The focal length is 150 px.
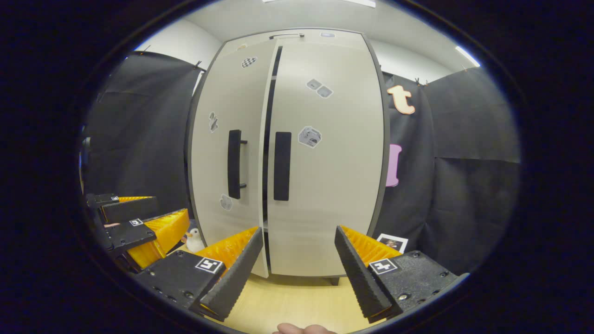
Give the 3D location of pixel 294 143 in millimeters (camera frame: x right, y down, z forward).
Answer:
(-7, -56, 268)

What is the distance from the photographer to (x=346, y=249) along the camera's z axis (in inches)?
3.93

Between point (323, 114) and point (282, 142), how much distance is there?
4.02 inches

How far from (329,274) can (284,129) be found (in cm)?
46.7

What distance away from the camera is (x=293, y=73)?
0.798 feet

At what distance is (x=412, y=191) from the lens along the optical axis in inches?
30.66

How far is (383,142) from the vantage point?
0.27 meters

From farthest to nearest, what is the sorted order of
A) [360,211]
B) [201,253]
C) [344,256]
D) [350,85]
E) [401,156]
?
[401,156] → [360,211] → [350,85] → [344,256] → [201,253]

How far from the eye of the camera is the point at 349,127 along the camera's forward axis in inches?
10.49

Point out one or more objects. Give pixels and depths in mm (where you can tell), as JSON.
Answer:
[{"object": "photo card", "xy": [392, 242], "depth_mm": 542}, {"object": "shoe cabinet", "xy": [320, 185], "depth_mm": 284}, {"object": "wooden floor", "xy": [297, 301]}]

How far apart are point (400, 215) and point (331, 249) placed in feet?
2.75

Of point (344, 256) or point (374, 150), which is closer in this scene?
point (344, 256)

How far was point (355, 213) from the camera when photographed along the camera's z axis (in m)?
0.30

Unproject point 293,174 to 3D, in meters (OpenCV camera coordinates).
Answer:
(-0.010, 0.008, 0.278)

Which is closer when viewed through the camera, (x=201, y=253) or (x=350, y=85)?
(x=201, y=253)

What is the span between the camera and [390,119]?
28.62 inches

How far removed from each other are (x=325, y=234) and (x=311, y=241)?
3.9 cm

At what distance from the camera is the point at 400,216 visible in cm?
83.0
